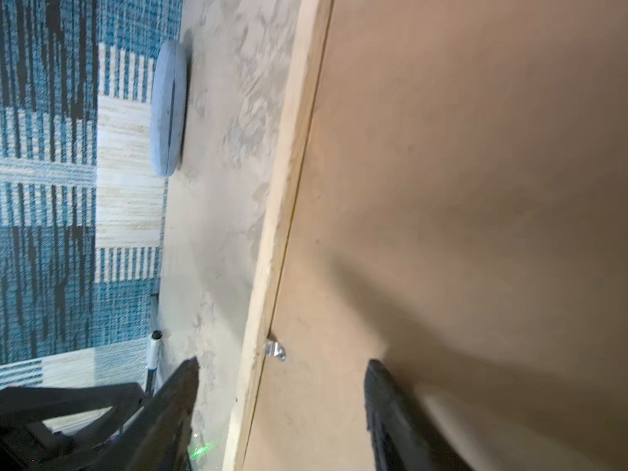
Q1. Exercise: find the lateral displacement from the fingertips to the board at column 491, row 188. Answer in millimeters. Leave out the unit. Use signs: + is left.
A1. -56

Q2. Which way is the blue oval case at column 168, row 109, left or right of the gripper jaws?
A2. left

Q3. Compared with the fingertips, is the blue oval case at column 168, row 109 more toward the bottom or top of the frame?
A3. top

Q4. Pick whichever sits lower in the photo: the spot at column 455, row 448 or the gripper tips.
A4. the spot at column 455, row 448

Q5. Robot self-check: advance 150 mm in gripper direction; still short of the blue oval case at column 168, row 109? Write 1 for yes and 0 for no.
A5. 1

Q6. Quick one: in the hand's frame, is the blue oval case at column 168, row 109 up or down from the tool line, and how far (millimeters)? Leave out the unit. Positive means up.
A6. 42

